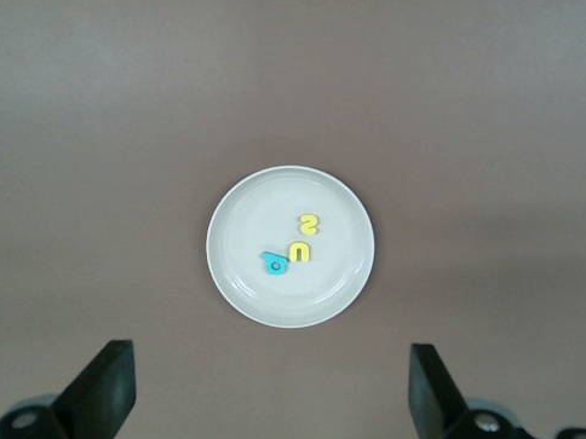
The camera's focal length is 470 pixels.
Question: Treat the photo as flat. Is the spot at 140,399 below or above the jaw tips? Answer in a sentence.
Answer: In the photo, the spot at 140,399 is below the jaw tips.

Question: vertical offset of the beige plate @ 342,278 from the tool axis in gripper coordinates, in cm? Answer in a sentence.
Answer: The gripper's vertical error to the beige plate @ 342,278, expressed in its own frame, is 10.5 cm down.

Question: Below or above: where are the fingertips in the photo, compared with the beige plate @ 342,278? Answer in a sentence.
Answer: The fingertips appear below the beige plate @ 342,278 in the photo.

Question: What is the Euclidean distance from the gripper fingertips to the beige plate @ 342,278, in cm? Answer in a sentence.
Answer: Measured from the fingertips, the beige plate @ 342,278 is 41.9 cm away.

